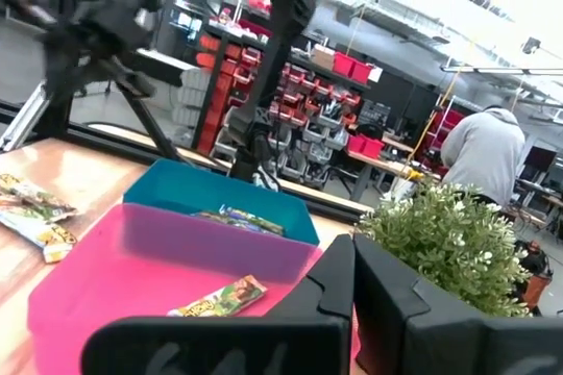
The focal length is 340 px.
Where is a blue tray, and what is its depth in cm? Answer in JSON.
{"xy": [177, 188], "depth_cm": 56.1}
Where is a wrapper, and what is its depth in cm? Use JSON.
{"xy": [55, 209], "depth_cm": 42.4}
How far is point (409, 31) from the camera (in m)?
4.292
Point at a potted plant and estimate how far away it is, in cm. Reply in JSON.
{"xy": [446, 233], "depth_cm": 29.9}
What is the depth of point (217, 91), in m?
2.639
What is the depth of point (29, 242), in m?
0.366
